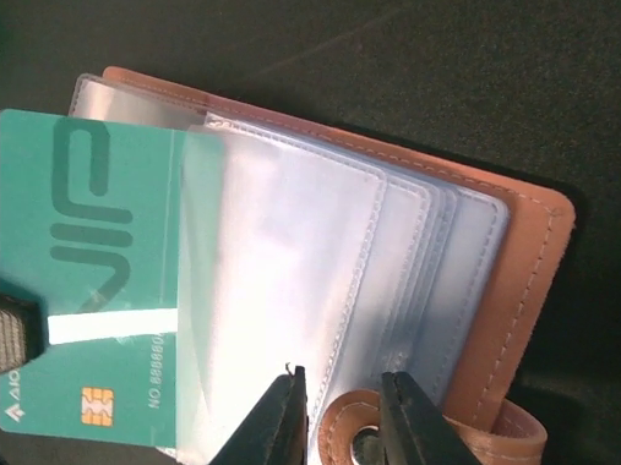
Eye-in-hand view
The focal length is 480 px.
Seen from the camera, the point at <423, 432> lies at a depth of 67mm.
Between the point at <423, 432> and the point at <271, 118>, the distance is 86mm.
Seen from the camera, the point at <407, 203> lies at a depth of 93mm.
The distance from the camera to the point at <281, 228> is 107mm.
The picture puts the point at <289, 99> at a depth of 125mm.
